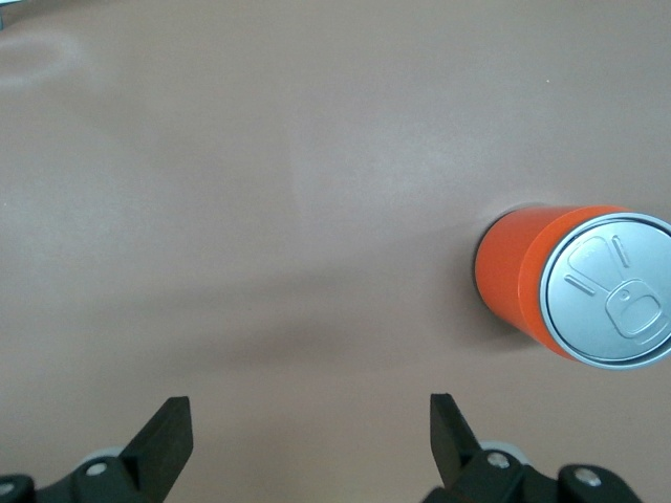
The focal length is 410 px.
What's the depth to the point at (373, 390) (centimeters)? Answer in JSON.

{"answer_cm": 65.6}

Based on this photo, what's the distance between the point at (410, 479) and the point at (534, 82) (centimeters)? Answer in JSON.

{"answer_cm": 65.6}

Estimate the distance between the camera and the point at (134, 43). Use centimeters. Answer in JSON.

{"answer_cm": 60.9}

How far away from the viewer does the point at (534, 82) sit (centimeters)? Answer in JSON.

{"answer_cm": 59.3}

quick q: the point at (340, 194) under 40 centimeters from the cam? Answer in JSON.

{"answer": false}

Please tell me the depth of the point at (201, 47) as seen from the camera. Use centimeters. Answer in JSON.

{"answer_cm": 60.6}

